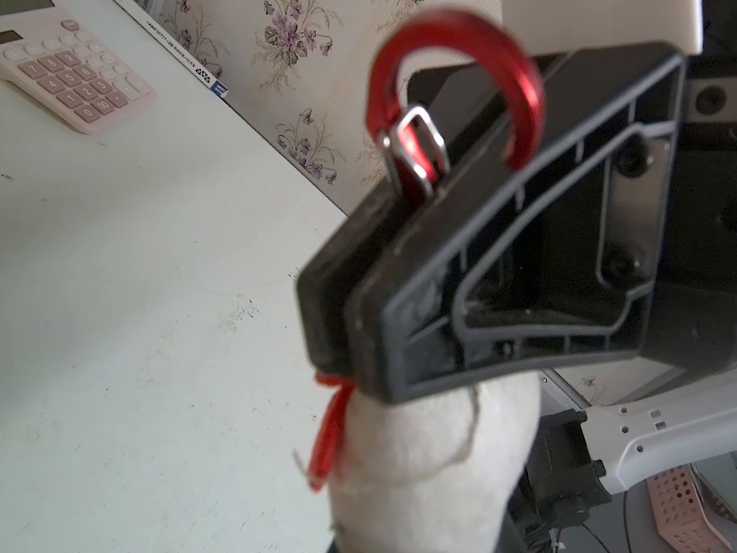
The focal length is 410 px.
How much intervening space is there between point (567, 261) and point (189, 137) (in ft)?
1.771

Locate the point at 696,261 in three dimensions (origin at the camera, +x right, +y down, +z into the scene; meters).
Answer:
(0.079, -0.003, 0.089)

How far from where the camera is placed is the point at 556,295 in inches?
3.66

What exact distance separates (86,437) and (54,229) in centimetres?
16.9

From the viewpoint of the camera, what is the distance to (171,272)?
1.363 feet

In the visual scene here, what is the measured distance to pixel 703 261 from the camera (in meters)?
0.089

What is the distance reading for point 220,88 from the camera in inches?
24.95

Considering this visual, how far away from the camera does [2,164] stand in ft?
1.271

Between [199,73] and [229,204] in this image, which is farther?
[199,73]

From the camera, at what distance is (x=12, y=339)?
32.0 cm

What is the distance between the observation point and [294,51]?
0.652m

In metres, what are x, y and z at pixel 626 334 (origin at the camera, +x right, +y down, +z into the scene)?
(0.062, 0.013, 0.091)

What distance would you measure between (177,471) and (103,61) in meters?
0.422

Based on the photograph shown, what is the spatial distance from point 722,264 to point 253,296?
41.8 cm

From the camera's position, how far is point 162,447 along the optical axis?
33.0 centimetres

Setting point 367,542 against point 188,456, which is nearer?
point 367,542

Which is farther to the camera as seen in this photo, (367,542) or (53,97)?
(53,97)
